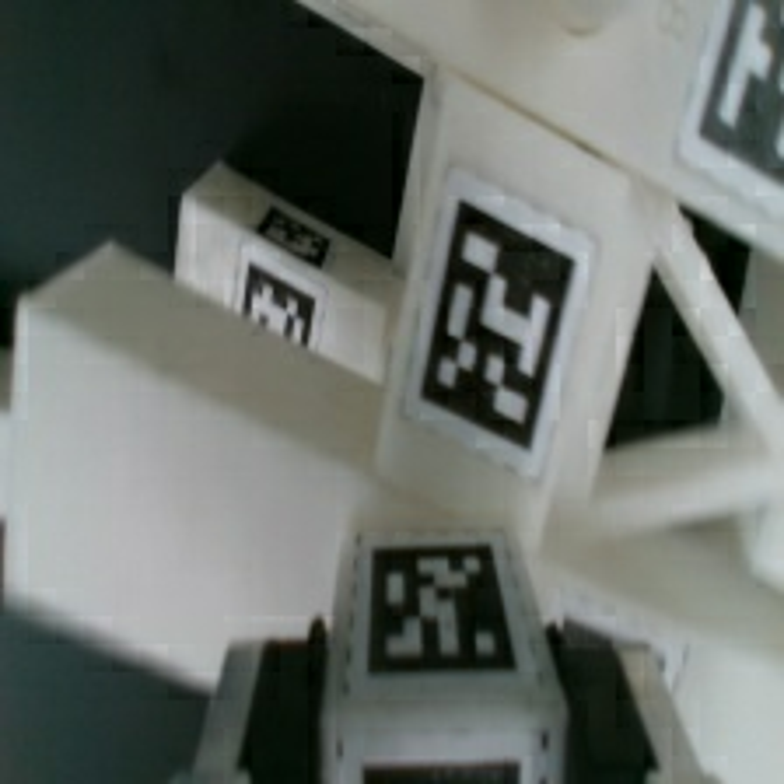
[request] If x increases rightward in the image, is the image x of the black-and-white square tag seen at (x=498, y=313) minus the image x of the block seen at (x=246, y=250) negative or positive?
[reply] positive
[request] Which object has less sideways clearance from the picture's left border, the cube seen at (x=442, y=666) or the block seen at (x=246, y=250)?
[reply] the block
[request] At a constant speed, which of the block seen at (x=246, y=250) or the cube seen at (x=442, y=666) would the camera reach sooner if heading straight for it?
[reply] the cube
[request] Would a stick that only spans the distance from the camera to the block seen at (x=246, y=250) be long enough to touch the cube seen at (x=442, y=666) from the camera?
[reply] yes
